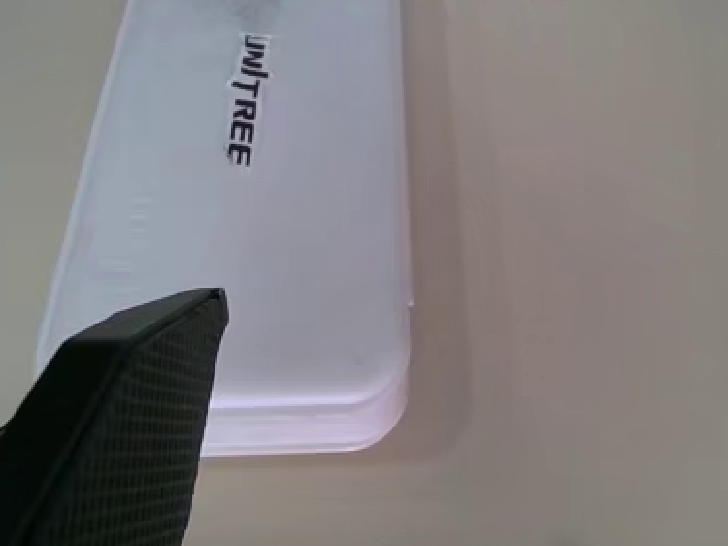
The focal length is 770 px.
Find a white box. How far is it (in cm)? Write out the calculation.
Pixel: (243, 168)
Opposite edges: (80, 182), (404, 182)
Apparent span = 404 - 80 = 324 px
True span ≈ 7.3 cm
Distance = focal length * true span / apparent span = 770 * 7.3 / 324 = 17.3 cm
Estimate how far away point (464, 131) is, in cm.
22.5
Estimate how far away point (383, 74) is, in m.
0.196
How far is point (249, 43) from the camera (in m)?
0.200
